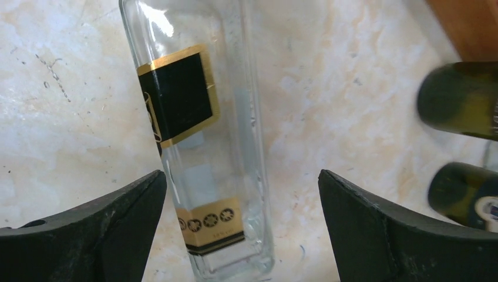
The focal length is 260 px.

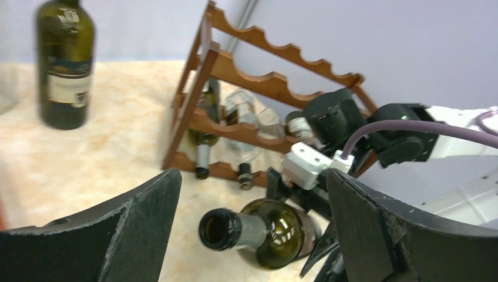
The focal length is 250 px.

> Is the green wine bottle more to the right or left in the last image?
left
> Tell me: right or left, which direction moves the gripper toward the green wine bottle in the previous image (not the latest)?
right
